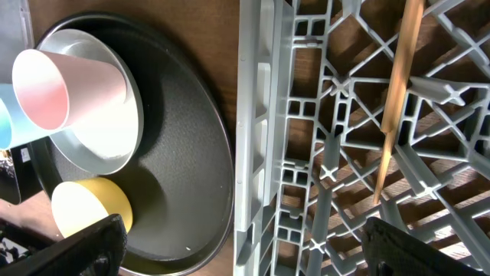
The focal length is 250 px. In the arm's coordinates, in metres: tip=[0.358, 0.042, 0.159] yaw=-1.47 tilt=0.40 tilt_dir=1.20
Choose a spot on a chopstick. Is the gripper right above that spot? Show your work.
Chopstick: at (407, 19)
Where the gripper would land: (302, 134)
Gap right in the picture ≈ 0.070 m
Gap up in the picture ≈ 0.094 m
Picture right, in the arm's axes = (cos(yaw), sin(yaw)) = (cos(-1.47), sin(-1.47)) = (0.101, -0.995)
Picture up, in the arm's axes = (-sin(yaw), cos(yaw)) = (0.995, 0.101)
Move = gap right × picture right + gap up × picture up = 0.070 × (0.101, -0.995) + 0.094 × (0.995, 0.101) = (0.101, -0.060) m
New position = tip + move = (0.358, 0.042) + (0.101, -0.060) = (0.459, -0.018) m
Distance to move = √(0.101² + (-0.060)²) = 0.117 m
Lined up (within 0.02 m)? 0.117 ≥ 0.02, so no
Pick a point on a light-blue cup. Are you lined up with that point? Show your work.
Light-blue cup: at (21, 133)
Where the gripper would land: (302, 134)
Gap right in the picture ≈ -0.297 m
Gap up in the picture ≈ -0.007 m
Picture right, in the arm's axes = (cos(yaw), sin(yaw)) = (cos(-1.47), sin(-1.47)) = (0.101, -0.995)
Picture up, in the arm's axes = (-sin(yaw), cos(yaw)) = (0.995, 0.101)
Move = gap right × picture right + gap up × picture up = -0.297 × (0.101, -0.995) + (-0.007) × (0.995, 0.101) = (-0.037, 0.295) m
New position = tip + move = (0.358, 0.042) + (-0.037, 0.295) = (0.321, 0.337) m
Distance to move = √((-0.037)² + 0.295²) = 0.297 m
Lined up (within 0.02 m)? 0.297 ≥ 0.02, so no
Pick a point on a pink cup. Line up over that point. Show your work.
Pink cup: at (66, 85)
Where the gripper would land: (302, 134)
Gap right in the picture ≈ -0.204 m
Gap up in the picture ≈ 0.046 m
Picture right, in the arm's axes = (cos(yaw), sin(yaw)) = (cos(-1.47), sin(-1.47)) = (0.101, -0.995)
Picture up, in the arm's axes = (-sin(yaw), cos(yaw)) = (0.995, 0.101)
Move = gap right × picture right + gap up × picture up = -0.204 × (0.101, -0.995) + 0.046 × (0.995, 0.101) = (0.025, 0.208) m
New position = tip + move = (0.358, 0.042) + (0.025, 0.208) = (0.383, 0.250) m
Distance to move = √(0.025² + 0.208²) = 0.209 m
Lined up before the move (within 0.02 m)? 0.209 ≥ 0.02, so no
